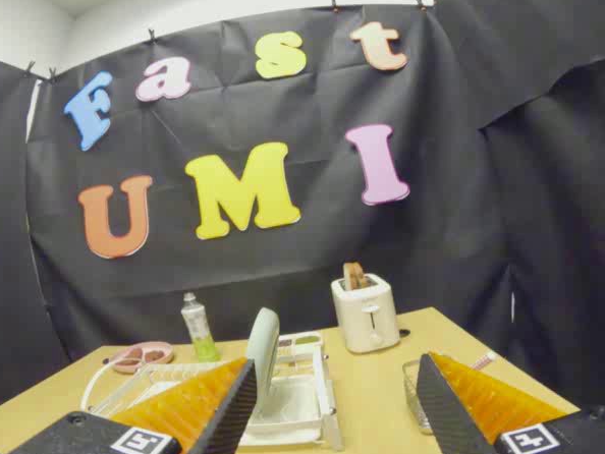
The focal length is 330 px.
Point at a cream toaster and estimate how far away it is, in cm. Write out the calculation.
Pixel: (366, 313)
Opposite edges: (337, 318), (394, 308)
Apparent span = sqrt((394 - 337)^2 + (318 - 308)^2) = 58 px
Actual span: about 12.9 cm
Distance = focal length * actual span / apparent span = 330 * 12.9 / 58 = 73.4 cm
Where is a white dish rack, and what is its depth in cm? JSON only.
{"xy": [298, 403], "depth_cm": 50.1}
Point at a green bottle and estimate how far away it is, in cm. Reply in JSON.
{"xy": [200, 327], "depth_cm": 73.7}
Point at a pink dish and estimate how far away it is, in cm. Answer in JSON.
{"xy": [142, 356], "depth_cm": 77.5}
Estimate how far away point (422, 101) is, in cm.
108.3
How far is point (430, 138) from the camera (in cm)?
109.7
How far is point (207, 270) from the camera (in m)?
1.001
